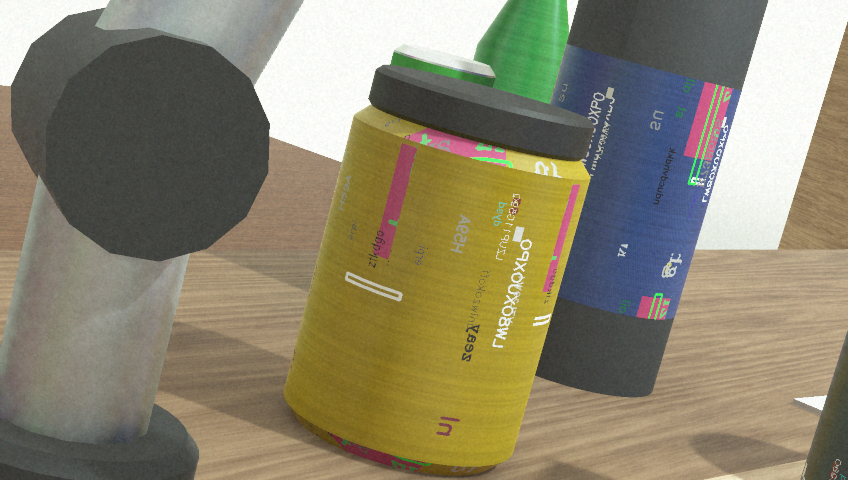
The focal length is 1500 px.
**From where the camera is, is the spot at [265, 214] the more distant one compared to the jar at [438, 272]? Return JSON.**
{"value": true}

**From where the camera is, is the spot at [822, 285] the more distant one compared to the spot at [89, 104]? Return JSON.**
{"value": true}

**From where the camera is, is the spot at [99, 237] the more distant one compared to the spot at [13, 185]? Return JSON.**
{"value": false}

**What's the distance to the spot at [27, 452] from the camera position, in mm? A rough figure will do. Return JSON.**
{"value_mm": 360}

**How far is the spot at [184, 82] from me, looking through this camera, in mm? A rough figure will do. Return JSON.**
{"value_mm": 351}

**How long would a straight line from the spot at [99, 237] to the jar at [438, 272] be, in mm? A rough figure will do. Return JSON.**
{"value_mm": 179}

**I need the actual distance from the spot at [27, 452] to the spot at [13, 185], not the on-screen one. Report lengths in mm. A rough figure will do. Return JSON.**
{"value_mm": 3872}

